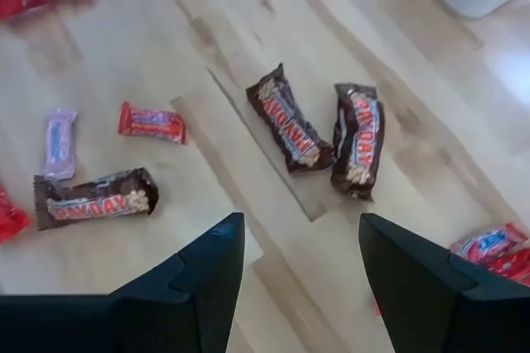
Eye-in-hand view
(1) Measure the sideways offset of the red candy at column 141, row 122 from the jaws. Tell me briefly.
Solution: Maybe 12.5 cm left.
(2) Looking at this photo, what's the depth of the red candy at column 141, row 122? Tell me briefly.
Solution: About 26.2 cm.
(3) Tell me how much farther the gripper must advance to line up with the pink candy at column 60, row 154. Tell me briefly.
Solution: About 15.4 cm, forward only.
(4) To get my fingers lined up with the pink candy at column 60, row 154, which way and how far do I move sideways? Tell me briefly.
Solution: Just about 19.1 cm left.
